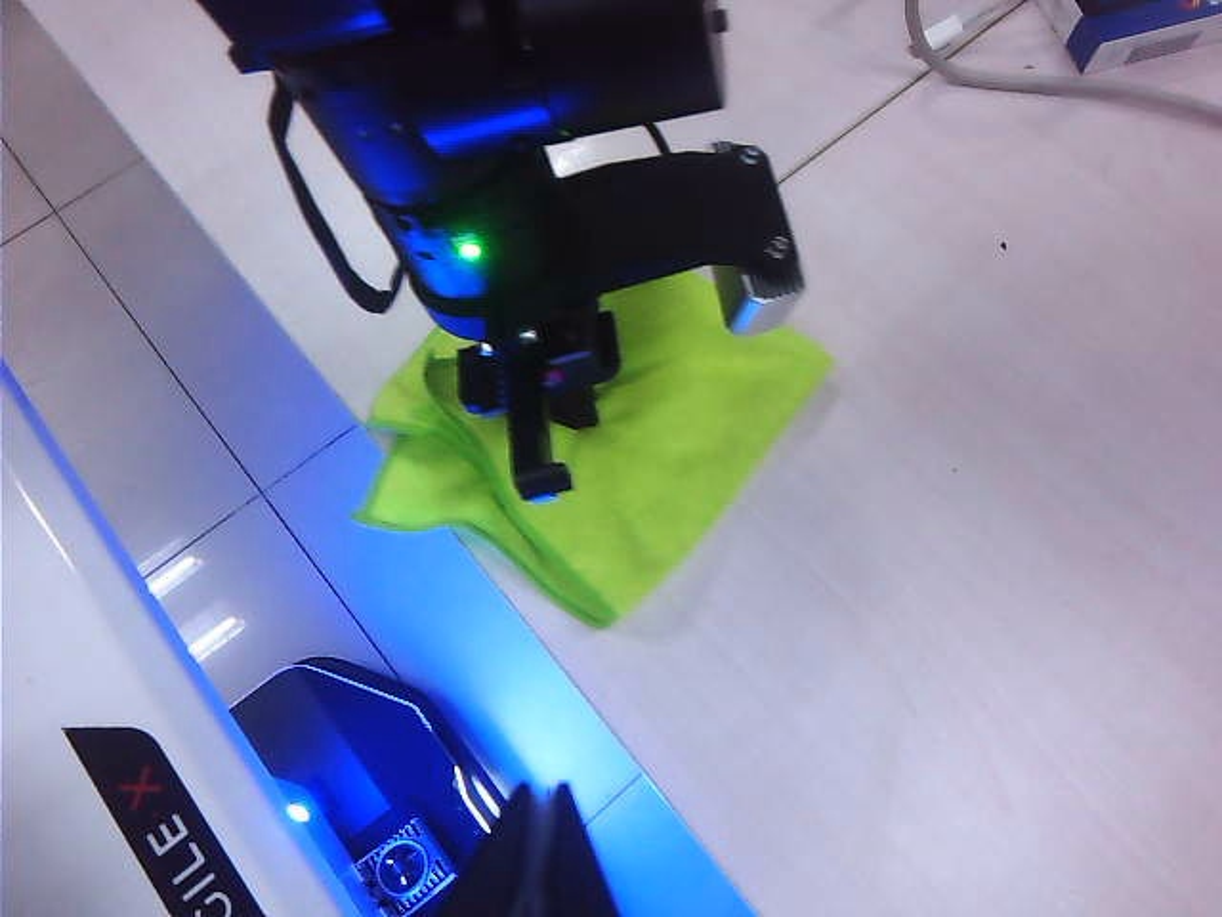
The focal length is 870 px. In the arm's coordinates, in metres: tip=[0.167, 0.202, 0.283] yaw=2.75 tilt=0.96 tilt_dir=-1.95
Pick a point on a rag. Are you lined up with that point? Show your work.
Rag: pixel (669, 440)
Going straight down, the gripper lands at: (632, 834)
Offset right in the image ≈ 0.022 m
Offset up in the image ≈ 0.157 m
Image right, in the arm's axes = (cos(yaw), sin(yaw)) = (cos(2.75), sin(2.75)) = (-0.924, 0.382)
Image up, in the arm's axes = (-sin(yaw), cos(yaw)) = (-0.382, -0.924)
Move = offset right × image right + offset up × image up = 0.022 × (-0.924, 0.382) + 0.157 × (-0.382, -0.924) = (-0.080, -0.137) m
Goal = tip + move = (0.167, 0.202) + (-0.080, -0.137) = (0.087, 0.065) m
Length of the move = √((-0.080)² + (-0.137)²) = 0.159 m
Lined up (within 0.02 m)? 0.159 ≥ 0.02, so no
